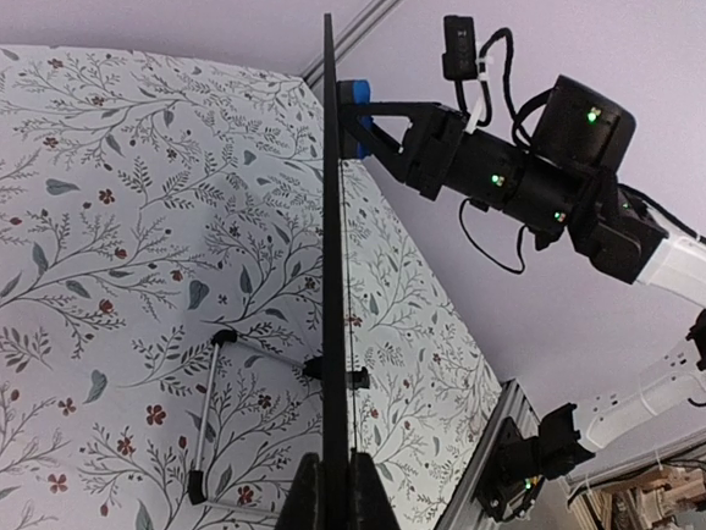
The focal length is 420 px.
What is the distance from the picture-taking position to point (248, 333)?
1.241 feet

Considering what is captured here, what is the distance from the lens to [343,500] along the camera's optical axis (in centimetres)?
7.7

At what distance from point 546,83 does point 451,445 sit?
0.57 metres

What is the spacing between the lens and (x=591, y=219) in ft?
0.96

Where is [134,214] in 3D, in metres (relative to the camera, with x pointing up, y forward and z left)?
(0.047, 0.347, 0.201)

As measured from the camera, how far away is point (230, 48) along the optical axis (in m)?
0.59

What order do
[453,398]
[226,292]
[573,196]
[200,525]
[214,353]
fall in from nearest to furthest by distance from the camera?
[200,525] → [573,196] → [214,353] → [226,292] → [453,398]

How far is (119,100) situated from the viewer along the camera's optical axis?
1.288ft

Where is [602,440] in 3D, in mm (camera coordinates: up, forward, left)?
(-228, 445, -327)

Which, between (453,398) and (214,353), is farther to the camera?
(453,398)

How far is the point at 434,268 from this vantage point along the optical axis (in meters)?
0.77

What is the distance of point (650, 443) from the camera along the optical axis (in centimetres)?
61.5

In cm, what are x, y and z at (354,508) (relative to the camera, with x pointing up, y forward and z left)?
(-4.6, 7.0, -0.1)

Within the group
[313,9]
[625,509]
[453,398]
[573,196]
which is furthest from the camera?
[625,509]

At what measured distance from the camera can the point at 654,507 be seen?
972 millimetres

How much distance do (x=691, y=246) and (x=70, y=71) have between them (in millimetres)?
657

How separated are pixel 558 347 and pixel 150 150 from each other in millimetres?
708

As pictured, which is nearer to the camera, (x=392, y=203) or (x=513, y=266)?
(x=513, y=266)

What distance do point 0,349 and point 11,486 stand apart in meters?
0.09

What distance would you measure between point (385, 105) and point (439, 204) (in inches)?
17.41

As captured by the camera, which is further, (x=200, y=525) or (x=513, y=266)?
(x=513, y=266)

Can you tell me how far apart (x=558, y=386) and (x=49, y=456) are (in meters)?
0.77

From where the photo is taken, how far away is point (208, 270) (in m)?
0.38
